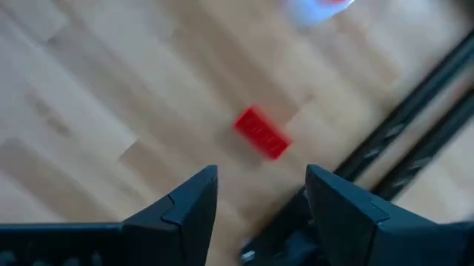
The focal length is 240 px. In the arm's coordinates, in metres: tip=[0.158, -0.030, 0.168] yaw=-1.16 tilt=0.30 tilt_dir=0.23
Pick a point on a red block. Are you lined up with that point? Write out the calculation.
Red block: at (261, 133)
Spot straight below the gripper: (242, 140)
Error right in the picture ≈ 0.021 m
Error up in the picture ≈ 0.010 m
Picture right, in the arm's axes = (cos(yaw), sin(yaw)) = (cos(-1.16), sin(-1.16)) = (0.399, -0.917)
Picture up, in the arm's axes = (-sin(yaw), cos(yaw)) = (0.917, 0.399)
Move = error right × picture right + error up × picture up = 0.021 × (0.399, -0.917) + 0.010 × (0.917, 0.399) = (0.018, -0.015) m
Target = tip + move = (0.158, -0.030) + (0.018, -0.015) = (0.176, -0.045) m
Distance to move = √(0.018² + (-0.015)²) = 0.023 m
Lined up (within 0.02 m)? 0.023 ≥ 0.02, so no
